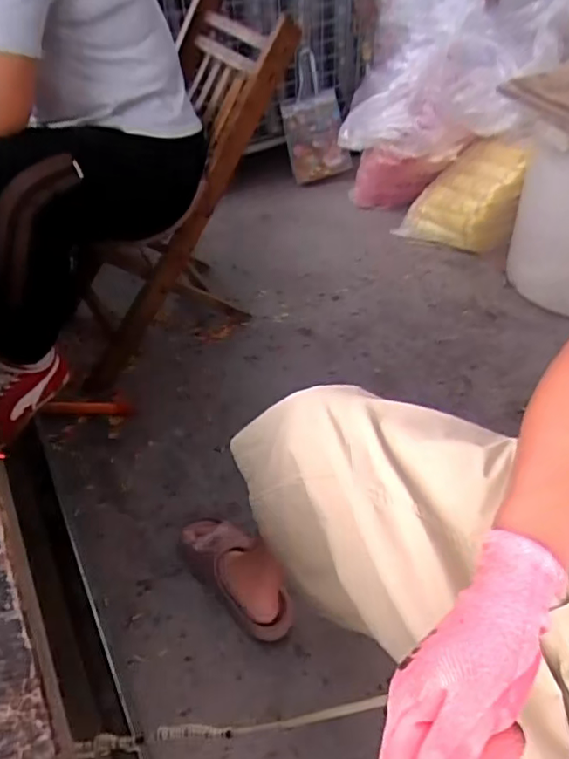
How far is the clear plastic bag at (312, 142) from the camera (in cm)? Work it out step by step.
Endpoints: (305, 98), (325, 179)
Real size ≈ 25.2 cm
Apparent size = √((325 − 305)² + (179 − 98)²) = 83 px
Focal length ≈ 580 px
Distance from the camera = focal length × real size / apparent size = 580 × 25.2 / 83 = 176.1 cm
